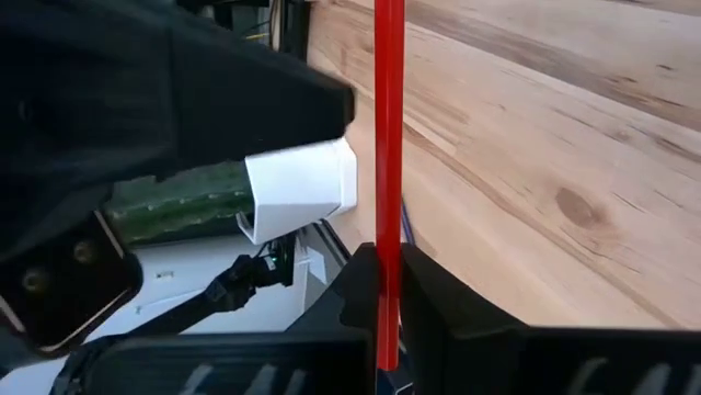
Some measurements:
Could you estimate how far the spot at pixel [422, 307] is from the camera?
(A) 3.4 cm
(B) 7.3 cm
B
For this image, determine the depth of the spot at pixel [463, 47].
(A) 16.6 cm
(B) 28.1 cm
B
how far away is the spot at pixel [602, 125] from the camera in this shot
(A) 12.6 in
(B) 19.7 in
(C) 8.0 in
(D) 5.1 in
C
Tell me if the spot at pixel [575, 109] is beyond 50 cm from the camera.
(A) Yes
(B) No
B
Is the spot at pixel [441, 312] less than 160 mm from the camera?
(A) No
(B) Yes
B
